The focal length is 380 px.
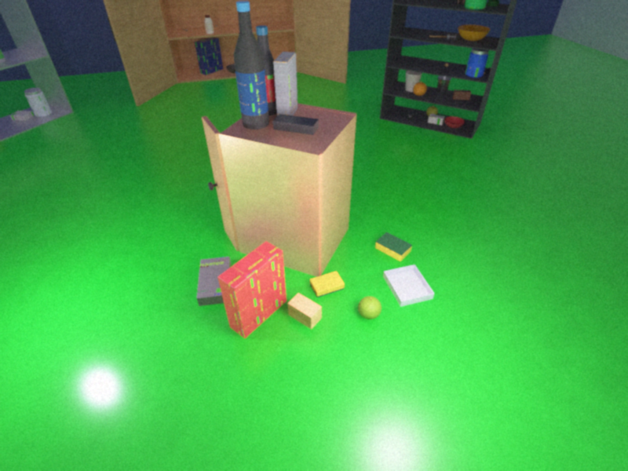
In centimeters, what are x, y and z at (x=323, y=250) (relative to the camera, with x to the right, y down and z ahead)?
(3.1, 4.6, 119.8)

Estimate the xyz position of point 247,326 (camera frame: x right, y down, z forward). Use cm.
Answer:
(-18.2, 24.9, 104.8)

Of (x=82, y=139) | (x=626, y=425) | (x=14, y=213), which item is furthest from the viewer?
(x=82, y=139)

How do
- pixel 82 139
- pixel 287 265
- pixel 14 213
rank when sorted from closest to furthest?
pixel 287 265 → pixel 14 213 → pixel 82 139

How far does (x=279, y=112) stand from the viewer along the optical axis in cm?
109.8

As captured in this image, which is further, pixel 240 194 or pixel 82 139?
pixel 82 139

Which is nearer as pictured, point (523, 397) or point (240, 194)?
point (523, 397)

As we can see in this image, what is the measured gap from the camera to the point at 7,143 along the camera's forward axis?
6.424 ft

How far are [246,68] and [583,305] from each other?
46.55 inches

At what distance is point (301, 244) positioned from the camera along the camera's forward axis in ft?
3.860

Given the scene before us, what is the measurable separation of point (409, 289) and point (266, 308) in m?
0.449

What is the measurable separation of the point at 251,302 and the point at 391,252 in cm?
53.0

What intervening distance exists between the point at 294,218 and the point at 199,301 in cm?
37.6

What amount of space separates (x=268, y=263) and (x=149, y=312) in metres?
0.425

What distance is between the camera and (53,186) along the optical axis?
65.04 inches

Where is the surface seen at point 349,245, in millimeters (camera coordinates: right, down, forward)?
(127, 35, 1357)

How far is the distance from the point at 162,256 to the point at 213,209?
0.956 ft

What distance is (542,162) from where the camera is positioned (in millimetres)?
1791

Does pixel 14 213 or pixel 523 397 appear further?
pixel 14 213

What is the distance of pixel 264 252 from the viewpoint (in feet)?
3.355

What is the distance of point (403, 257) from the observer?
1.295 metres

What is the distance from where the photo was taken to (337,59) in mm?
2530

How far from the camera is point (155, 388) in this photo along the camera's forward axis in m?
0.956
